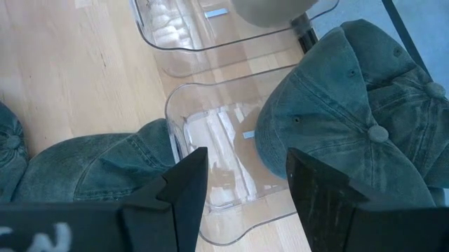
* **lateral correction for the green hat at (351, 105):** Right
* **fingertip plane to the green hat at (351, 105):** 11.2 cm
